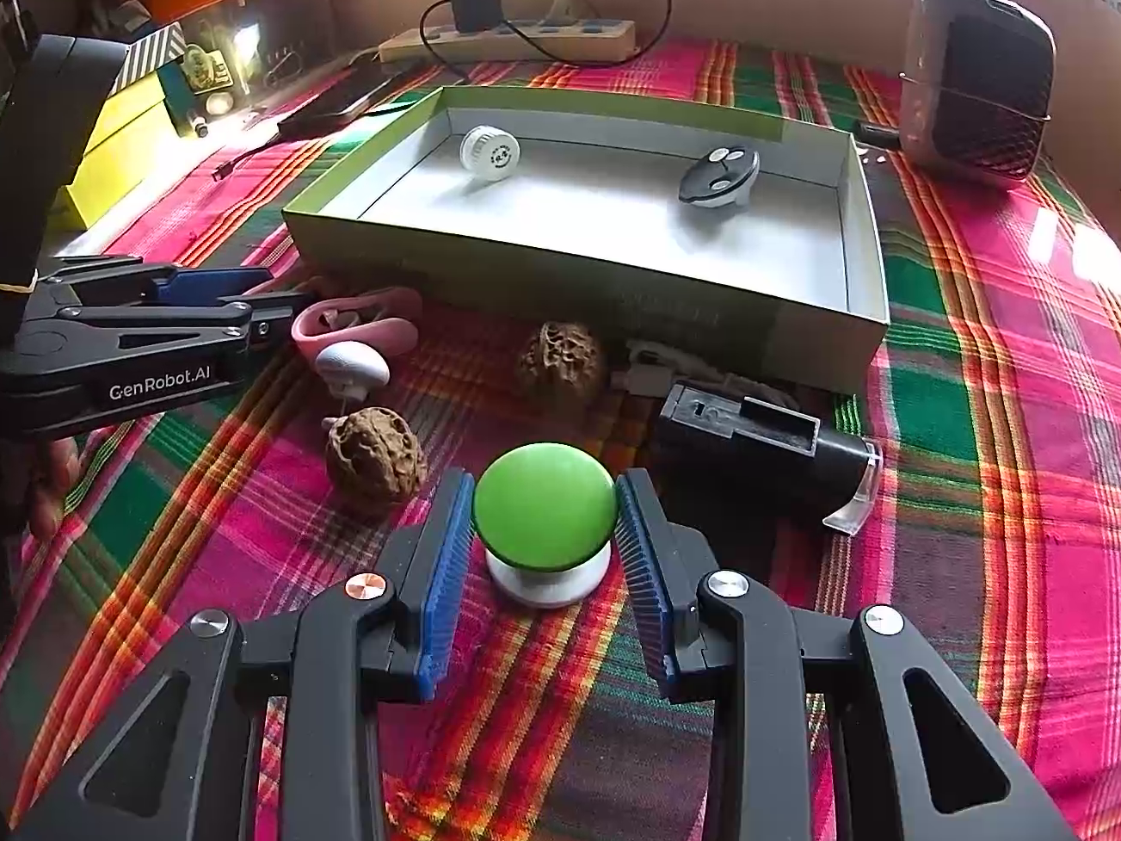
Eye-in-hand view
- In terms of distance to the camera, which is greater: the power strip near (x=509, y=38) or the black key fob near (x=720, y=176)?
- the power strip
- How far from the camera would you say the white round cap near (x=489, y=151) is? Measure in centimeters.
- around 25.5 cm
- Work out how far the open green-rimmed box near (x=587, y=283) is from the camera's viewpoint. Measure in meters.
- around 0.172 m
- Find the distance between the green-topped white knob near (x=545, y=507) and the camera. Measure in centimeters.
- around 11.4 cm
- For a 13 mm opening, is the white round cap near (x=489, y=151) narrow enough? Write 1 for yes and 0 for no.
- 0
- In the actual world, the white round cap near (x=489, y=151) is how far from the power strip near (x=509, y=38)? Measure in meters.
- around 0.250 m
